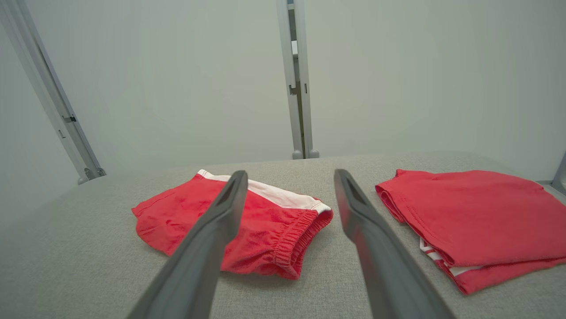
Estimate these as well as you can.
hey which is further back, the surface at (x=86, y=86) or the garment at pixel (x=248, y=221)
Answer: The surface at (x=86, y=86) is further away.
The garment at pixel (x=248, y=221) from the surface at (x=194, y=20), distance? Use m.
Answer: Estimated: 0.793 m.
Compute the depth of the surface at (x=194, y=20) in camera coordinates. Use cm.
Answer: The surface at (x=194, y=20) sits about 75.0 cm away.
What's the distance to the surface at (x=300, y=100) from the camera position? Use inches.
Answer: Its depth is about 33.0 in.
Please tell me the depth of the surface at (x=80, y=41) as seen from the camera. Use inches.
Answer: Close to 32.0 in.
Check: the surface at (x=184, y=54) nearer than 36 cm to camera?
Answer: no
